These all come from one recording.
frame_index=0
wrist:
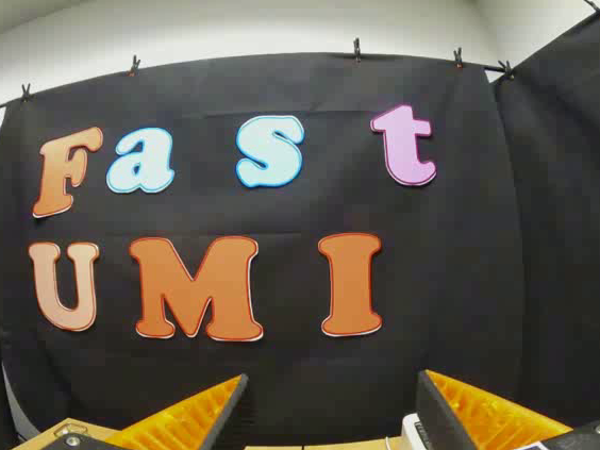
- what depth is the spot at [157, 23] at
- 164.2 cm
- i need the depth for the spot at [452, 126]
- 98.6 cm
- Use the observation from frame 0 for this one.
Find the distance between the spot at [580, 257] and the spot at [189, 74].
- 134.6 cm
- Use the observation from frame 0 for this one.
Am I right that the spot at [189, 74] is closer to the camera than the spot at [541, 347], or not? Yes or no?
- No
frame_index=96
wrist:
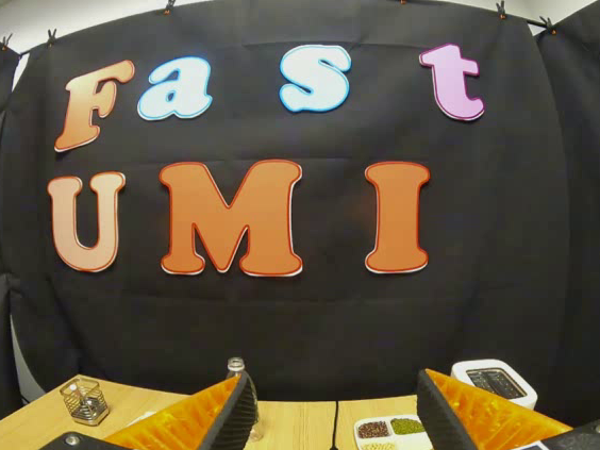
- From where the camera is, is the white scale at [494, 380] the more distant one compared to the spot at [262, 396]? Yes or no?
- No
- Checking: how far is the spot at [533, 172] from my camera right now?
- 77.5 cm
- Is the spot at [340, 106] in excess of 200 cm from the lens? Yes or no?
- No
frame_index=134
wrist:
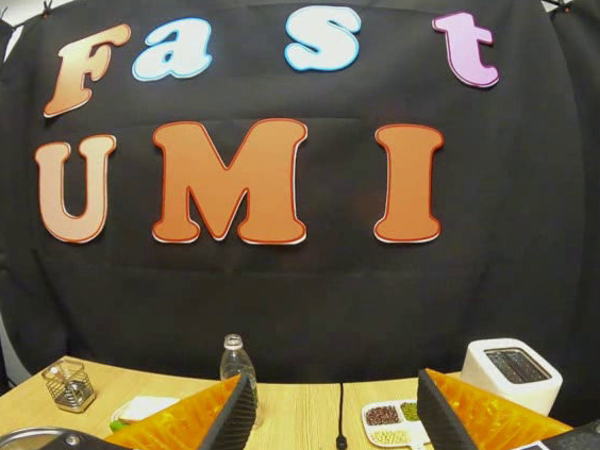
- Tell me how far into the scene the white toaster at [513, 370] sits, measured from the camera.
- 39.3 cm
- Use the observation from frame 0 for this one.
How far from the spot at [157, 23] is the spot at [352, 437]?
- 251.9 cm
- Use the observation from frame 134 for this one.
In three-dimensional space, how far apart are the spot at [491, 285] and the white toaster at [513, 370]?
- 35.5 cm
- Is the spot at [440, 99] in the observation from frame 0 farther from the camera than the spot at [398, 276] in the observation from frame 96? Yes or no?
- Yes
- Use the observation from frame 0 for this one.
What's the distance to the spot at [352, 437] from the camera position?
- 76.7 cm
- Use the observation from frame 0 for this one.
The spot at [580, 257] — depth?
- 69.6 cm
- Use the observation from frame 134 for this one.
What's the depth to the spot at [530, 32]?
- 71.2 cm
